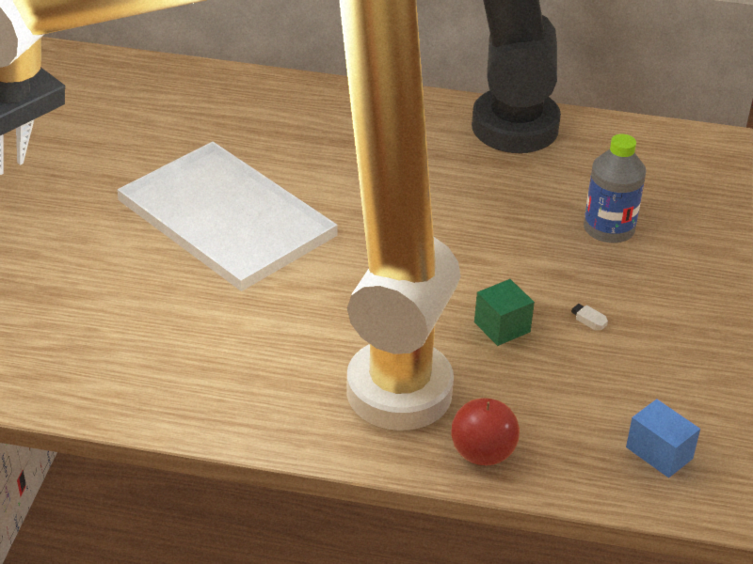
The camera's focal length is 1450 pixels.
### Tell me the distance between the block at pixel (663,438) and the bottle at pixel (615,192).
My estimate is 0.38m.

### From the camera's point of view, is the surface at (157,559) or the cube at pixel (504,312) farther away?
The surface at (157,559), by depth.

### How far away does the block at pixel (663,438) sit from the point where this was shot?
It's 1.50m away.

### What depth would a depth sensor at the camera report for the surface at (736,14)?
Depth: 2.09m.

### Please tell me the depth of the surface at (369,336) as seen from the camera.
1.50m, roughly.

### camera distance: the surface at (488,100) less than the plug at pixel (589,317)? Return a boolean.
false

